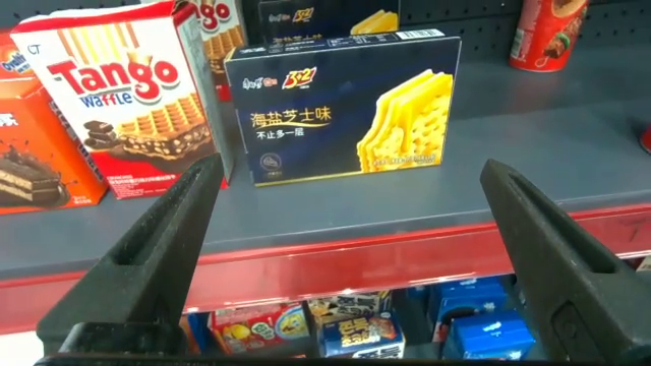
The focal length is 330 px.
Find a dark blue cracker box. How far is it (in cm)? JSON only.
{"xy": [295, 19], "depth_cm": 35.8}
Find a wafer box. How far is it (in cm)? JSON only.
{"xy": [116, 59], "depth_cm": 19.1}
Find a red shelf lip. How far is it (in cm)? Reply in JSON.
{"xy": [256, 276], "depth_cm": 21.8}
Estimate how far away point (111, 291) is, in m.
0.070
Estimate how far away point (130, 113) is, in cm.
20.9
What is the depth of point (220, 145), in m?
0.239
